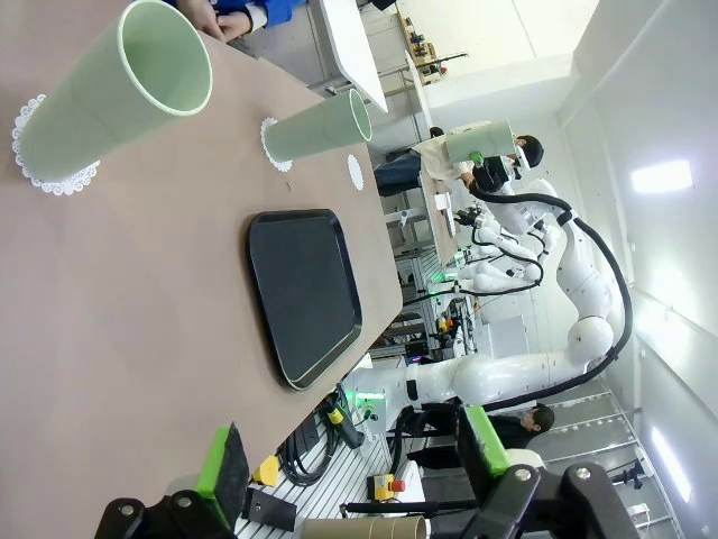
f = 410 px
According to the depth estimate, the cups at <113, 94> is 18.3cm from the camera.
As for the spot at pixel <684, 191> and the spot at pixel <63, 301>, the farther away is the spot at pixel <684, 191>.
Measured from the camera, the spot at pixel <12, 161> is 22.3cm away.
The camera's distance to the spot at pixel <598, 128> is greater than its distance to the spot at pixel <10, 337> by 304.2cm.
